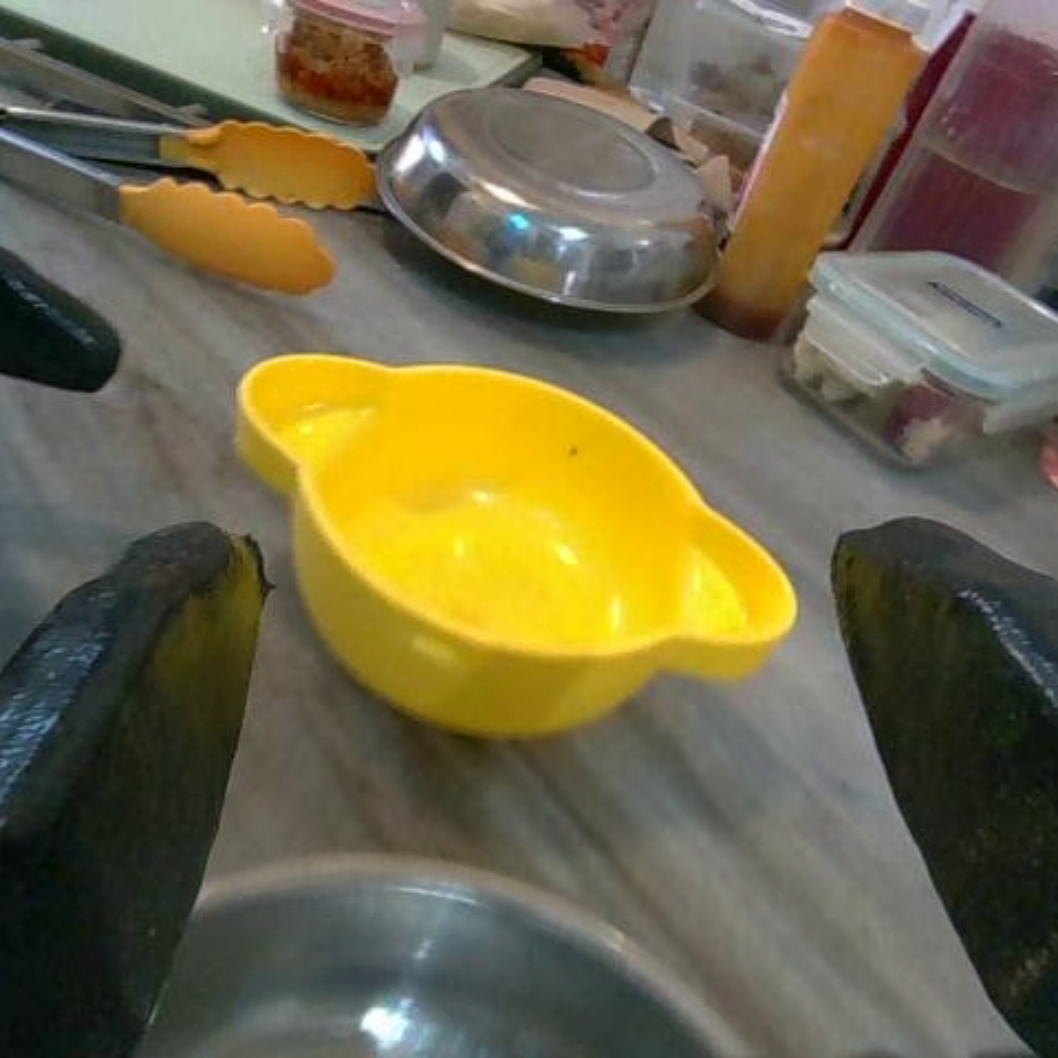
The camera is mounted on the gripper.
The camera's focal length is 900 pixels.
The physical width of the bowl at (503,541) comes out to 117 mm.
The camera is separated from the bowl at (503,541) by 255 mm.
